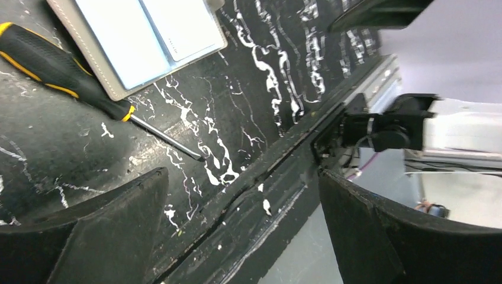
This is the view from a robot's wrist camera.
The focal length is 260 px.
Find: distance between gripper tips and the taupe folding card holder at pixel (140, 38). 0.168 meters
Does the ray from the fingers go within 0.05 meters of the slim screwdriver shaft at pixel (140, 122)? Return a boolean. false
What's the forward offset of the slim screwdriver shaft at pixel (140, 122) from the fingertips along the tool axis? 0.091 meters
